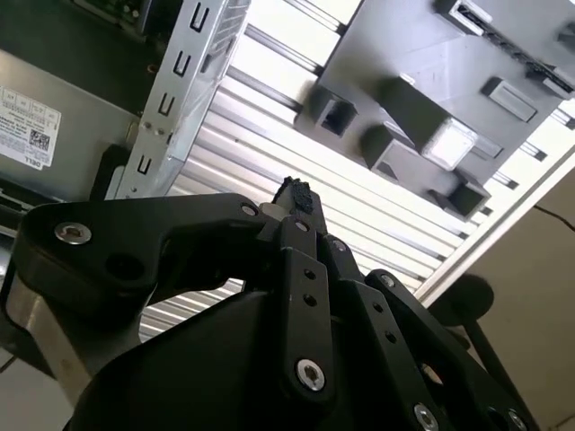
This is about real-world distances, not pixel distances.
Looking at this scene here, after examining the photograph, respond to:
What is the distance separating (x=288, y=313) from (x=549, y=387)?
104.55 inches

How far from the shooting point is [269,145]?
0.370 meters

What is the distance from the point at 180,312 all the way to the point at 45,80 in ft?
1.222

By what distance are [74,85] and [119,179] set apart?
0.054 m

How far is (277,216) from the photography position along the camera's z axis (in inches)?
5.08

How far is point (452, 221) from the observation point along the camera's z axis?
424mm

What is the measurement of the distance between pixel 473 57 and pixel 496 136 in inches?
3.40

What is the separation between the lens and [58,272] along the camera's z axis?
2.49 inches

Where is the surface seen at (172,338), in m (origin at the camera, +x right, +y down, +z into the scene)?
(-0.021, 0.023, 0.065)

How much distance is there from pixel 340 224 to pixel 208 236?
1.114 feet

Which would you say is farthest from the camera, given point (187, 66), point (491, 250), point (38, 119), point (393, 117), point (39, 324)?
point (491, 250)

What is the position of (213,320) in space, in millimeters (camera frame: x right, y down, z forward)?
(-15, 22, 73)

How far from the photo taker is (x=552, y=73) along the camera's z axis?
0.306m

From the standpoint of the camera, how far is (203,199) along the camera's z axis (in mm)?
101

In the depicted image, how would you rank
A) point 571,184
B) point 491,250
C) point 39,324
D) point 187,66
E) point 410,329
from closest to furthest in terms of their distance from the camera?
point 39,324 → point 410,329 → point 187,66 → point 571,184 → point 491,250

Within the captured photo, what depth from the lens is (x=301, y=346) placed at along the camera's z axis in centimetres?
6.7

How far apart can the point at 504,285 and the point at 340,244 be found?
1763 mm

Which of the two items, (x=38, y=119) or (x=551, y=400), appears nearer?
(x=38, y=119)

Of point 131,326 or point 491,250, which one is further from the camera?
point 491,250

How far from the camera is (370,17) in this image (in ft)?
0.999

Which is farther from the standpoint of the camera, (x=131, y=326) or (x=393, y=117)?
(x=393, y=117)

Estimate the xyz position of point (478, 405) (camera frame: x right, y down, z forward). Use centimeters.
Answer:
(4.2, 4.2, 7.7)

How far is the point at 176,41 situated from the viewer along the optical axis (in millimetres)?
163
